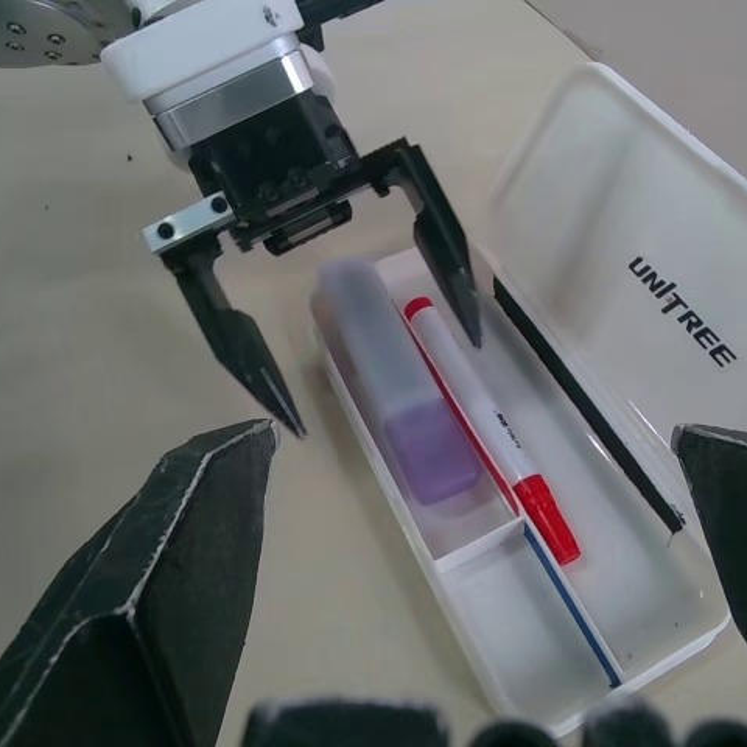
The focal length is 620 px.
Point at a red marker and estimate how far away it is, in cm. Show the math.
Position in the image: (494, 439)
Edge pixels: (409, 304), (570, 561)
Size in pixels = √((570 − 409)² + (561 − 304)²) = 303 px
Physical size ≈ 12.3 cm
Depth = focal length × physical size / size in pixels = 620 × 12.3 / 303 = 25.2 cm
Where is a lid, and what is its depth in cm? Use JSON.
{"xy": [683, 299], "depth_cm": 21.2}
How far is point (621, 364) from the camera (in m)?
0.234
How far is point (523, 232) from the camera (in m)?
0.267
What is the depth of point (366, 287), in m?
0.273
